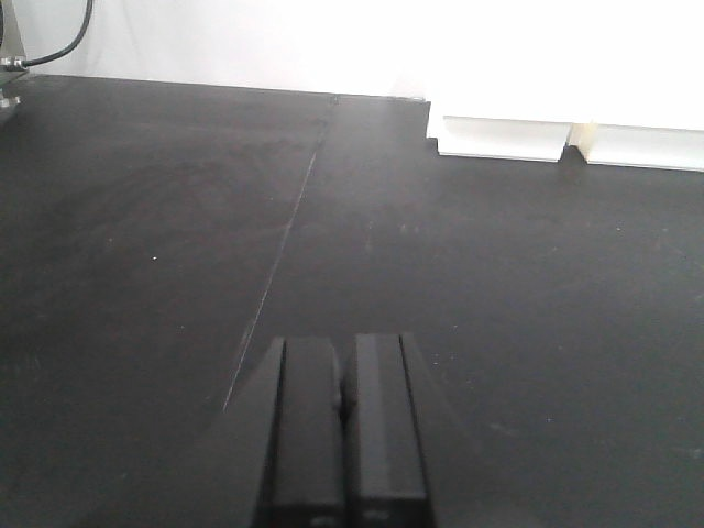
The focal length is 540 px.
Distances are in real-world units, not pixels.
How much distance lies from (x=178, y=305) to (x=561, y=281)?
27.8 cm

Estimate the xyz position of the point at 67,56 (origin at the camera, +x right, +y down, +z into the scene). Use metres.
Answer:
(-0.402, -0.267, 0.805)

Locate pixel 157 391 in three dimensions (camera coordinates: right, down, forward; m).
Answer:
(-0.103, 0.086, 0.307)

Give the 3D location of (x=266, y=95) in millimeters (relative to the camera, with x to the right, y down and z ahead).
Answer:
(-104, -201, 763)

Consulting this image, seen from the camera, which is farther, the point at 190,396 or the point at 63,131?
the point at 63,131

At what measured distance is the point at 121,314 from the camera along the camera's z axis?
36.1 cm

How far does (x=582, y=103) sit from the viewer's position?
0.547 meters

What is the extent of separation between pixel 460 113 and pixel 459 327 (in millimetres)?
274

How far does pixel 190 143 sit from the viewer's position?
60.8 cm

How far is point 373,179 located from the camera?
1.782 feet

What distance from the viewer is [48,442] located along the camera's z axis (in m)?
0.277

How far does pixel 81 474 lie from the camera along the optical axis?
0.862 feet

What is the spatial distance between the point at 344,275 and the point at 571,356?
0.528 ft

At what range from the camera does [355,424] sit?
0.084 metres

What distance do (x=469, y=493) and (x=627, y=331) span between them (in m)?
0.346

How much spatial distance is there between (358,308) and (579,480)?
0.163 m

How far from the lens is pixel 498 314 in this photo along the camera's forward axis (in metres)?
0.373

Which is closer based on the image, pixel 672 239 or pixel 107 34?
pixel 672 239

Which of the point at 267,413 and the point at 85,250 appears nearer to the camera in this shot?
the point at 267,413

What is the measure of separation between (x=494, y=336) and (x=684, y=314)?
0.143 meters

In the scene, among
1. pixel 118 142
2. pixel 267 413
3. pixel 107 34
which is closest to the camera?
pixel 267 413

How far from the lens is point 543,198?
0.520 m

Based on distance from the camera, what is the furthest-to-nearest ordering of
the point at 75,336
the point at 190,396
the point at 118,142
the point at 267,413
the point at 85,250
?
the point at 118,142 → the point at 85,250 → the point at 75,336 → the point at 190,396 → the point at 267,413
